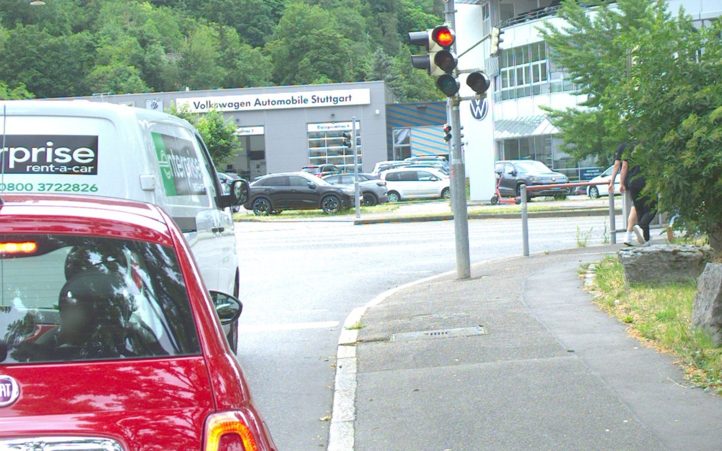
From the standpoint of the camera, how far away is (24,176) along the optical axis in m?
9.09

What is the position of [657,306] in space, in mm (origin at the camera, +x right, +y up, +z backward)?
(2569, -697, -14576)

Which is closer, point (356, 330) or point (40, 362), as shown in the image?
point (40, 362)

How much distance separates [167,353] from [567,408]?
5786 millimetres

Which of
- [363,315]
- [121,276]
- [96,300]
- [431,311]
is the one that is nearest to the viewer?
[96,300]

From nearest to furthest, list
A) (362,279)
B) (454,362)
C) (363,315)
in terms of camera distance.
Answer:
(454,362), (363,315), (362,279)

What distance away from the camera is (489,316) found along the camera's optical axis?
14.9m

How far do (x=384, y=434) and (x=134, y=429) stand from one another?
17.2 ft

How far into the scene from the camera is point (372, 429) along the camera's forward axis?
9550 millimetres

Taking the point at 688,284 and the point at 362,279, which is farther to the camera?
the point at 362,279

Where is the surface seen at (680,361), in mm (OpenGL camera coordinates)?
(2118, -894, -11136)

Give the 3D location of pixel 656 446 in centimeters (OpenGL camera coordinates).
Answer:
(152, -113, -862)

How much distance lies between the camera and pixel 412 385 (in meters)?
11.1

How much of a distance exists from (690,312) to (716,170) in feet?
15.3

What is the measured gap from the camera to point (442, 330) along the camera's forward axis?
14.0 meters

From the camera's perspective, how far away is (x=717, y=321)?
11.4 metres

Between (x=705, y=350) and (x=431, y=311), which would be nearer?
(x=705, y=350)

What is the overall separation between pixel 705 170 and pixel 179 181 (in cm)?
958

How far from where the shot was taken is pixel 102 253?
4.56 meters

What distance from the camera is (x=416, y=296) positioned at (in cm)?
1861

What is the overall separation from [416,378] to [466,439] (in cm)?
261

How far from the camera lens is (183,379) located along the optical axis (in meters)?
4.40

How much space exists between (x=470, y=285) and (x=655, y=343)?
22.5ft
